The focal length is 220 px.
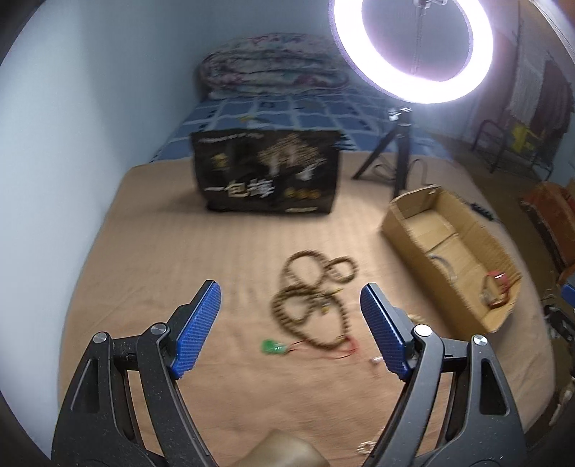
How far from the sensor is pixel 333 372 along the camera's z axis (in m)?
0.215

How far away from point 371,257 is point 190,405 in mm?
329

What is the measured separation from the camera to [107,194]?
0.379 m

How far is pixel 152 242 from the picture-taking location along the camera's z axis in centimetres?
33.4

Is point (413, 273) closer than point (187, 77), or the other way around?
point (413, 273)

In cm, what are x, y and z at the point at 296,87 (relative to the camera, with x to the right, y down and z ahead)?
(3.9, -66.5, 90.4)

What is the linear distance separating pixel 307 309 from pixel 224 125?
666 mm

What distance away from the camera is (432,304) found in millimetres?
264

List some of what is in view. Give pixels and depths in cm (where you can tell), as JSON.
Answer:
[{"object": "brown bead necklace", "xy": [313, 298]}, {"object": "red watch", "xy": [496, 286]}, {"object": "black printed bag", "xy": [266, 176], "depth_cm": 34.2}, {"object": "green pendant", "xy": [271, 347], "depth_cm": 23.7}]

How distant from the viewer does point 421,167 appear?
50.7 centimetres

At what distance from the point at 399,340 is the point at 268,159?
0.304 meters

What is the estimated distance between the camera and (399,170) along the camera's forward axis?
34.8 cm

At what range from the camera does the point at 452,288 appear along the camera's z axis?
0.216m

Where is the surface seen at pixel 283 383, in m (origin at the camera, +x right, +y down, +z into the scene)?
(-0.006, 0.180, 0.208)

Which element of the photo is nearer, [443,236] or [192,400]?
[192,400]

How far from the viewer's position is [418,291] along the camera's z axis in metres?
0.280

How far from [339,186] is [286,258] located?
0.665ft

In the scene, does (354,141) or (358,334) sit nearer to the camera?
(358,334)
